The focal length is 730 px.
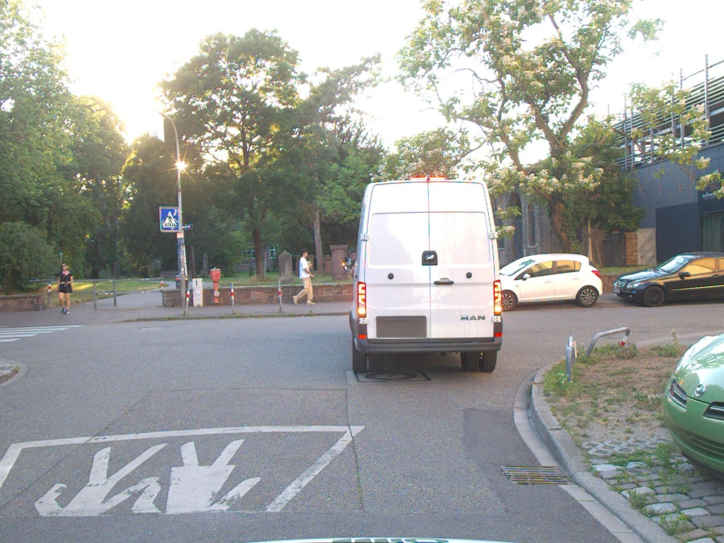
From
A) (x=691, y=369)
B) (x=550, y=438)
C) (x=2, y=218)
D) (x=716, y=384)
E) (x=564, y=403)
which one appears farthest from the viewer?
(x=2, y=218)

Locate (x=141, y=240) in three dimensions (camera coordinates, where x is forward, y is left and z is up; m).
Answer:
(65.91, 19.97, 2.68)

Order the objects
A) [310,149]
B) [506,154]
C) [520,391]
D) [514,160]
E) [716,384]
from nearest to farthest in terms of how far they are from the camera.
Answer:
[716,384] < [520,391] < [506,154] < [514,160] < [310,149]

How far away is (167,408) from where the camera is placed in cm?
798

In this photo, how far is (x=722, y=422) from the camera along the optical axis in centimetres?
464

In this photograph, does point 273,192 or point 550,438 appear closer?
point 550,438

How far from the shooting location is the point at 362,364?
10310 millimetres

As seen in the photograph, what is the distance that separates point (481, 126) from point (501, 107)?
846 mm

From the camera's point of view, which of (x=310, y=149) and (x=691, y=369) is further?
(x=310, y=149)

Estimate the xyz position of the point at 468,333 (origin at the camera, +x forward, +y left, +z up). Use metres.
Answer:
(9.41, -1.36, -0.76)

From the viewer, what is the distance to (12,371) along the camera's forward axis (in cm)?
1127

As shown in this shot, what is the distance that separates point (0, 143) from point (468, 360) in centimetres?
2308

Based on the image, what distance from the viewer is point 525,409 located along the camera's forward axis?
26.1 ft

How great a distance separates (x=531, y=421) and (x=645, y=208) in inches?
1383

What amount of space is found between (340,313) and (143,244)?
47.9 m

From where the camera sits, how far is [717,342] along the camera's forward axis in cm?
546

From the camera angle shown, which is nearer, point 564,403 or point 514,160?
point 564,403

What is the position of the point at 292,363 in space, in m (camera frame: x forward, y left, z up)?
(11.27, 1.07, -1.35)

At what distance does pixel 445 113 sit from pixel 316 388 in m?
15.8

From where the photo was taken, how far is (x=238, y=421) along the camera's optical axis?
23.7 feet

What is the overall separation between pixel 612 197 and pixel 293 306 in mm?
17409

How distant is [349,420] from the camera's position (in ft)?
24.5

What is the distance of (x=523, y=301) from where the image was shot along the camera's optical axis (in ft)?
72.3
